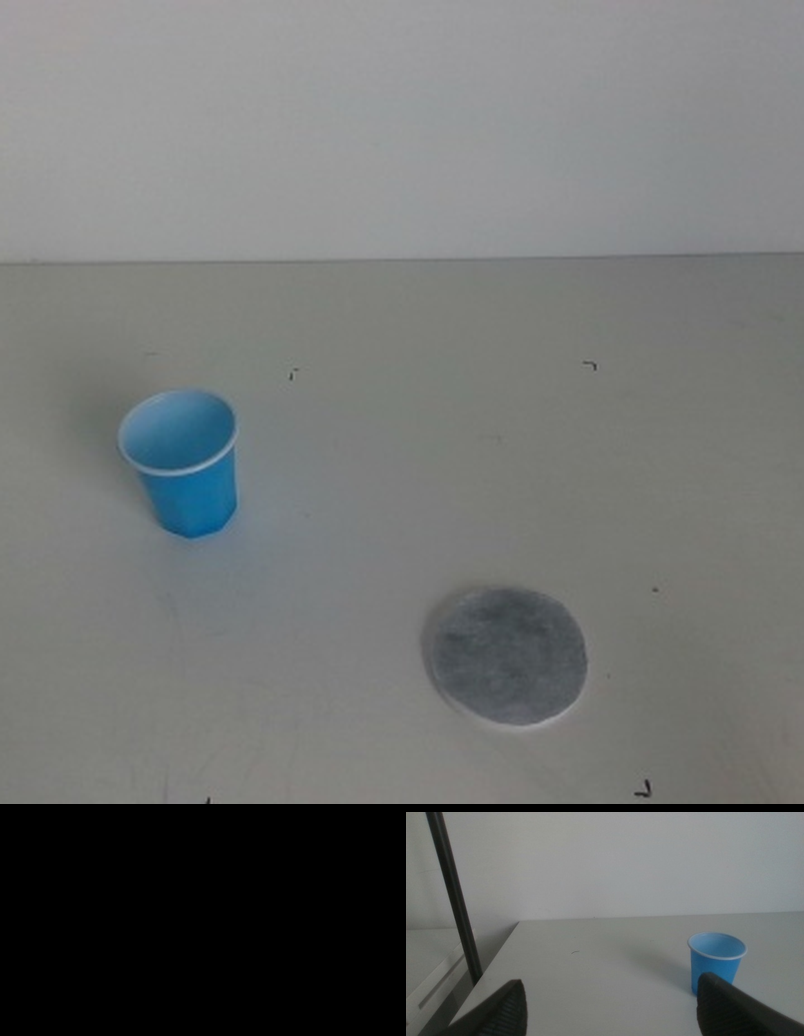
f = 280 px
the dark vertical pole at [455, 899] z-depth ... 40 cm
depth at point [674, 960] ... 48 cm
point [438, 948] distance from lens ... 54 cm
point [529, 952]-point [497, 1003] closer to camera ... point [497, 1003]
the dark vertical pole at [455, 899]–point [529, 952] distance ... 17 cm
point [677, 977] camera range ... 44 cm
